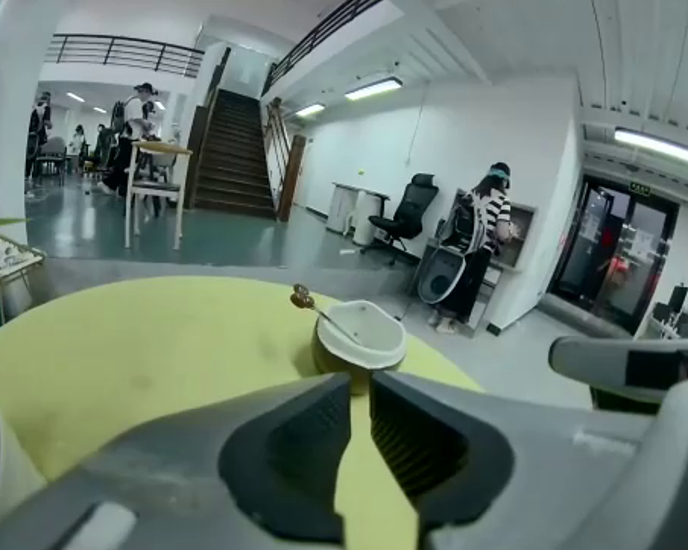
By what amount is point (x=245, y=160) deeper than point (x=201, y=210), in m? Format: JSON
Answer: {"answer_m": 0.98}
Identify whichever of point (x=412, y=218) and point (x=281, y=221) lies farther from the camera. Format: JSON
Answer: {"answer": "point (x=281, y=221)"}
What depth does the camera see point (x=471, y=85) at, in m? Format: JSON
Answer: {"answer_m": 1.87}
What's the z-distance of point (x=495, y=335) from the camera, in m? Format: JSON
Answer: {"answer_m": 2.00}
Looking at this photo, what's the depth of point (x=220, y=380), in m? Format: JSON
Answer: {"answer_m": 0.20}
